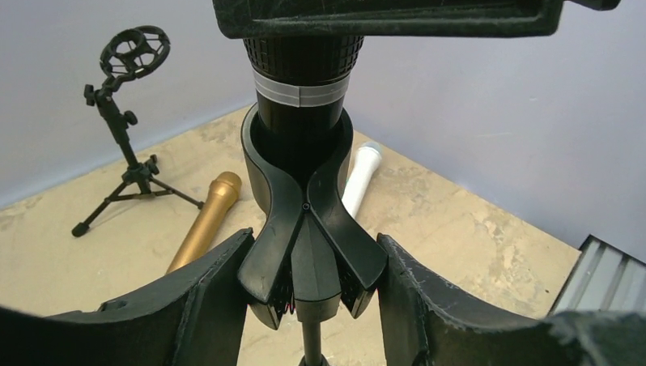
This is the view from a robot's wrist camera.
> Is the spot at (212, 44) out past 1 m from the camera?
no
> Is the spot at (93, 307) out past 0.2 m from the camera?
yes
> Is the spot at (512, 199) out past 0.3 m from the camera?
yes
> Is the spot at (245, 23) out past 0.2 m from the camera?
no
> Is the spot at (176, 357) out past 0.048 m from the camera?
yes
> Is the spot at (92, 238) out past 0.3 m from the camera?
yes
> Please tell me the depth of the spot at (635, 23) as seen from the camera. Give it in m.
Looking through the camera, the spot at (635, 23) is about 0.374 m away.
